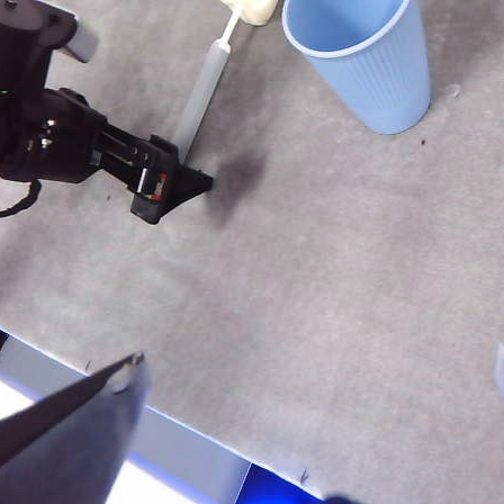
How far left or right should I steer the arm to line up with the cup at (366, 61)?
right 0.022 m
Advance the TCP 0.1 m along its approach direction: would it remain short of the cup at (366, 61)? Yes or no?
yes
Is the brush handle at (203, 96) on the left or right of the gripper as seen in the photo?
left
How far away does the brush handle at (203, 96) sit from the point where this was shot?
0.459 m
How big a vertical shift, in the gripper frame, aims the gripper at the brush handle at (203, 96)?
up 0.051 m
